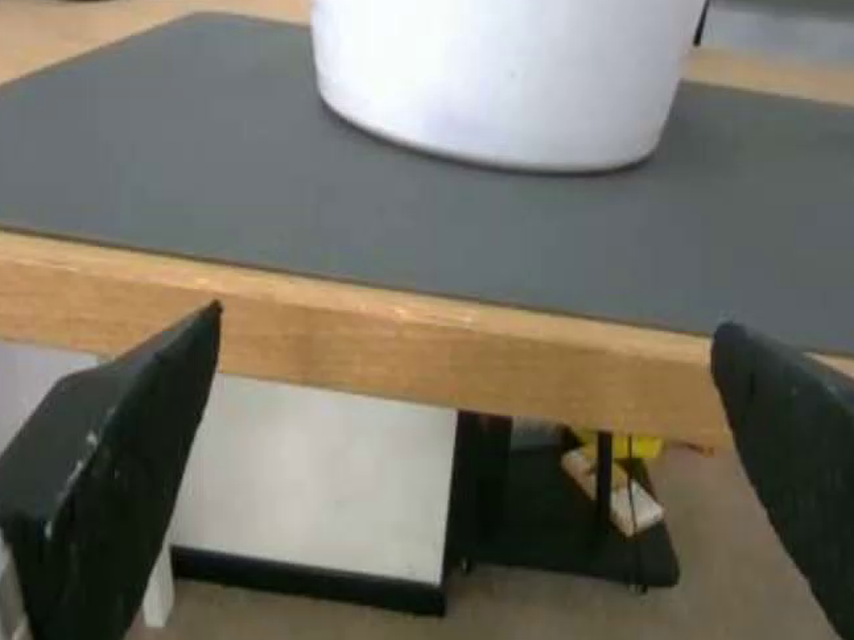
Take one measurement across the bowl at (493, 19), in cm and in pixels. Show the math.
True size ≈ 18.8 cm
Opposite edges: (310, 19), (701, 19)
Size in the image = 701 − 310 = 391 px
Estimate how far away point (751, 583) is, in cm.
126.9
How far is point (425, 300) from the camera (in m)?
0.205
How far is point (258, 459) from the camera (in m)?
1.080
